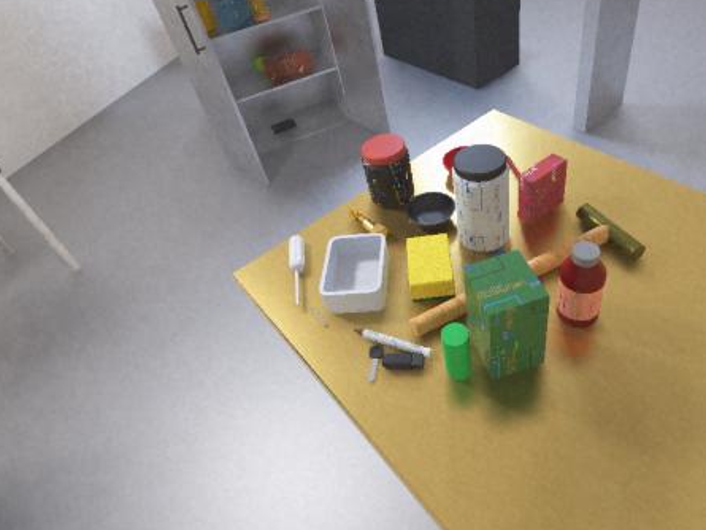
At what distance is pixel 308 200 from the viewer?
193.6cm

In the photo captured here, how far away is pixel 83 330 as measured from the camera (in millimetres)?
1709

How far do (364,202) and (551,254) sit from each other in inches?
13.55

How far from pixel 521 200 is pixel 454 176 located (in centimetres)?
14.1

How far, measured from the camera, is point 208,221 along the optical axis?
1979 millimetres

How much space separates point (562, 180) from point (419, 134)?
1.437 m

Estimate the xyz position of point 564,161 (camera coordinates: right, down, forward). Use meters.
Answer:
(0.317, -0.156, 0.708)

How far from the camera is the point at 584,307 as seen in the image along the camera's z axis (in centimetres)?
58.1

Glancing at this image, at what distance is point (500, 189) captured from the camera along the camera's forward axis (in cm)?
64.8

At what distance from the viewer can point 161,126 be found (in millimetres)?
2644

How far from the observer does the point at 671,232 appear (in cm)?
67.8

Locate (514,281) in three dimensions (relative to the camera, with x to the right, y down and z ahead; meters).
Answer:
(0.175, 0.018, 0.523)

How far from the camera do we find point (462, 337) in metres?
0.555

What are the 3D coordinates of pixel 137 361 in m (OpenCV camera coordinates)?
(-0.640, 0.283, 1.569)

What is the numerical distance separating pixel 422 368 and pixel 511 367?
0.109m

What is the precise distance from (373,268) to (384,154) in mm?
185

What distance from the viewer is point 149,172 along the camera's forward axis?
2.335 m
